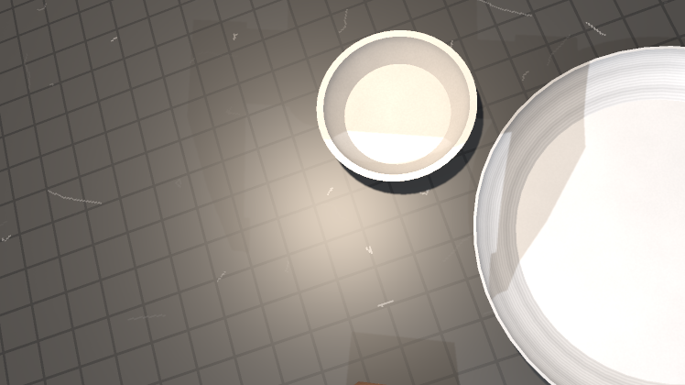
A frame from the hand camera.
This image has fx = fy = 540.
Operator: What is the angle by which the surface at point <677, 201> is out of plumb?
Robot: ~90 degrees
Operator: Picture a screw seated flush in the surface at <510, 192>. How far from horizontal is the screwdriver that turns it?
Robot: ~63 degrees
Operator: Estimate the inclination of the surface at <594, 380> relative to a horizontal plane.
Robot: ~29 degrees
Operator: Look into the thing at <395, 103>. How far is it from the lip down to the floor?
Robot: ~10mm
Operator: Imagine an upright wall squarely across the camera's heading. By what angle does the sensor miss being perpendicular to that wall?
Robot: ~17 degrees
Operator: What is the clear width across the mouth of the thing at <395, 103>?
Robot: ~60mm
